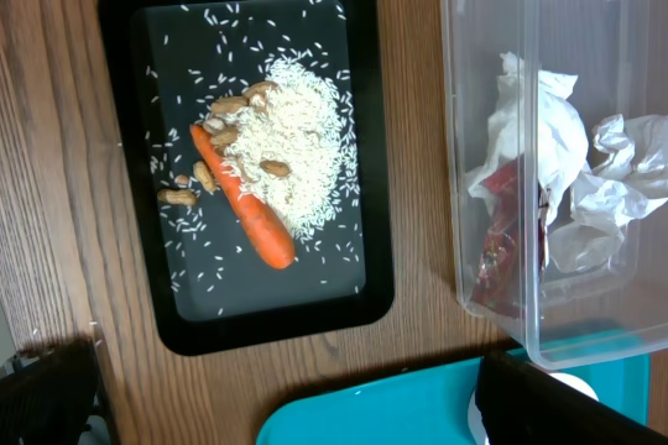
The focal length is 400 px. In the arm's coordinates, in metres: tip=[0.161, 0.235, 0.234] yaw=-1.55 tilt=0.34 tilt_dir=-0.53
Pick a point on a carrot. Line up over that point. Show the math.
Carrot: pixel (269, 236)
Where the gripper would land: (233, 217)
Error right in the picture: about 0.026 m
Error up in the picture: about -0.012 m
Picture right, in the arm's axes = (cos(yaw), sin(yaw)) = (cos(-1.55), sin(-1.55)) = (0.021, -1.000)
Picture up, in the arm's axes = (-sin(yaw), cos(yaw)) = (1.000, 0.021)
Move = error right * picture right + error up * picture up = 0.026 * (0.021, -1.000) + (-0.012) * (1.000, 0.021) = (-0.011, -0.026) m
Target = tip + move = (0.161, 0.235) + (-0.011, -0.026) = (0.150, 0.209) m
Distance to move = sqrt((-0.011)^2 + (-0.026)^2) = 0.028 m
Lined up before moving (within 0.02 m)? 0.028 >= 0.02, so no
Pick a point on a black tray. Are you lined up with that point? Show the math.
Black tray: pixel (332, 292)
Where the gripper would land: (233, 217)
Error right in the picture: about 0.085 m
Error up in the picture: about -0.069 m
Picture right, in the arm's axes = (cos(yaw), sin(yaw)) = (cos(-1.55), sin(-1.55)) = (0.021, -1.000)
Picture up, in the arm's axes = (-sin(yaw), cos(yaw)) = (1.000, 0.021)
Move = error right * picture right + error up * picture up = 0.085 * (0.021, -1.000) + (-0.069) * (1.000, 0.021) = (-0.067, -0.086) m
Target = tip + move = (0.161, 0.235) + (-0.067, -0.086) = (0.094, 0.149) m
Distance to move = sqrt((-0.067)^2 + (-0.086)^2) = 0.109 m
Lined up (within 0.02 m)? 0.109 >= 0.02, so no
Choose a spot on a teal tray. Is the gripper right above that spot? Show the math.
Teal tray: pixel (406, 408)
Where the gripper would land: (233, 217)
Error right in the picture: about 0.164 m
Error up in the picture: about -0.192 m
Picture right, in the arm's axes = (cos(yaw), sin(yaw)) = (cos(-1.55), sin(-1.55)) = (0.021, -1.000)
Picture up, in the arm's axes = (-sin(yaw), cos(yaw)) = (1.000, 0.021)
Move = error right * picture right + error up * picture up = 0.164 * (0.021, -1.000) + (-0.192) * (1.000, 0.021) = (-0.189, -0.168) m
Target = tip + move = (0.161, 0.235) + (-0.189, -0.168) = (-0.028, 0.067) m
Distance to move = sqrt((-0.189)^2 + (-0.168)^2) = 0.253 m
Lined up (within 0.02 m)? 0.253 >= 0.02, so no
